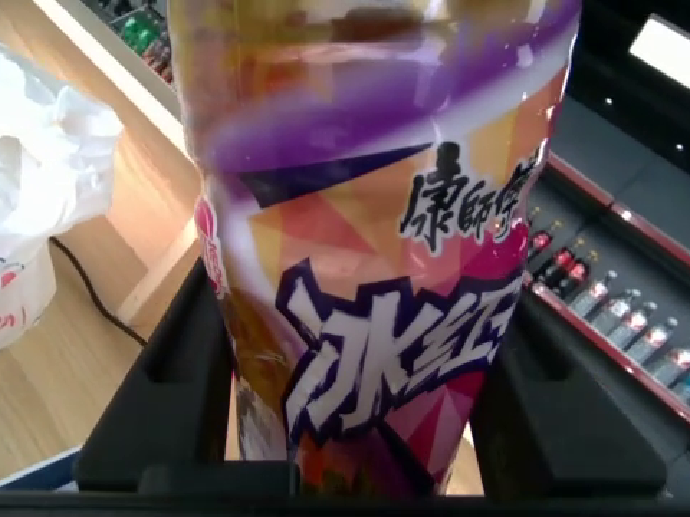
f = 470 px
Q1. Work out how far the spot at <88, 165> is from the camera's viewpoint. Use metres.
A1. The camera is separated from the spot at <88, 165> by 0.288 m.

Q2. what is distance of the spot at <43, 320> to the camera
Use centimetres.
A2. The camera sees the spot at <43, 320> at a depth of 32.9 cm.

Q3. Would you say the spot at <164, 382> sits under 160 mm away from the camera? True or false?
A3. true

